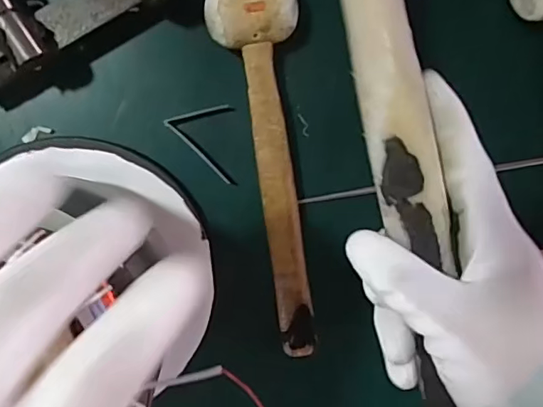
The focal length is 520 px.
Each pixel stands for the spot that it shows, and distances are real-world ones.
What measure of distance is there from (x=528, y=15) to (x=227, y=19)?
210mm

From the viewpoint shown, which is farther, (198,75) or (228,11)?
(198,75)

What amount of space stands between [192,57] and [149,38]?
33 mm

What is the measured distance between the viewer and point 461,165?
238 millimetres

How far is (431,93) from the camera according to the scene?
0.781 ft

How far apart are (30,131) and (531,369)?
0.340m

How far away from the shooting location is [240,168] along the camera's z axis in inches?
15.27

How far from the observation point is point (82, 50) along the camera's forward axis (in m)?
0.364

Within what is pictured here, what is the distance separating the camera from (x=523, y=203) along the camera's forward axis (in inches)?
16.48

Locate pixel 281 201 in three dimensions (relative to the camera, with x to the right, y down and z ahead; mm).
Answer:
(7, -2, 367)

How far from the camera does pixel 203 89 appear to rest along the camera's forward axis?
381mm

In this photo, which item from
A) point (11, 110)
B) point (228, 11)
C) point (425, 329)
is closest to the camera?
point (425, 329)

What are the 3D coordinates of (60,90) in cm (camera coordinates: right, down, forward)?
(-15.3, -8.2, 37.1)

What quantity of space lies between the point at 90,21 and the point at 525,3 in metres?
0.298

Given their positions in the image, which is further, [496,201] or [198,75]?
[198,75]

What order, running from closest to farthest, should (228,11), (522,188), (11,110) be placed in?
(228,11) → (11,110) → (522,188)

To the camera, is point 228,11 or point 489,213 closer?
point 489,213

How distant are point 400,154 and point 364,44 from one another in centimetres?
5.1

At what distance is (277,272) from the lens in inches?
14.86

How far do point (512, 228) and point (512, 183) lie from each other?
20.9 centimetres

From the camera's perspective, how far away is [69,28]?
1.109ft

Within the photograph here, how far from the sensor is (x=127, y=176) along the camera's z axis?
1.175 feet

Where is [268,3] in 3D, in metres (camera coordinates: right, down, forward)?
(-0.002, -0.129, 0.332)
